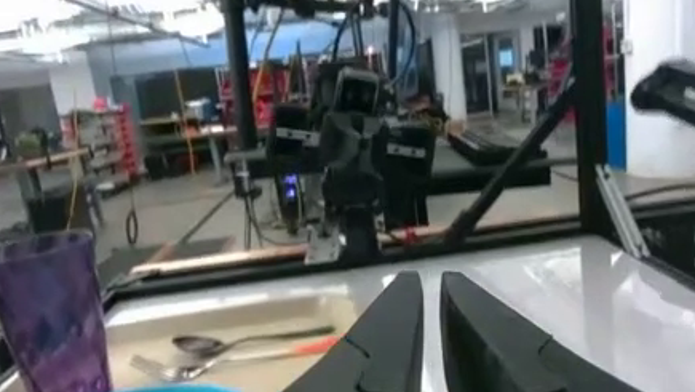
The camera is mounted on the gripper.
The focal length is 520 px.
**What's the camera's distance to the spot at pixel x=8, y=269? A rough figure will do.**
Approximately 438 millimetres

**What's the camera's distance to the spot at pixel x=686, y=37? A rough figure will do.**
Approximately 3695 millimetres

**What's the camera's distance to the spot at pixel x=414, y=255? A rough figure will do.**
Approximately 798 millimetres

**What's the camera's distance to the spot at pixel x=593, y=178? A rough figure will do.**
Approximately 782 millimetres

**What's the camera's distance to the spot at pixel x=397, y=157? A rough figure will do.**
Approximately 611 millimetres

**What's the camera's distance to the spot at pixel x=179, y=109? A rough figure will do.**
Approximately 4891 millimetres

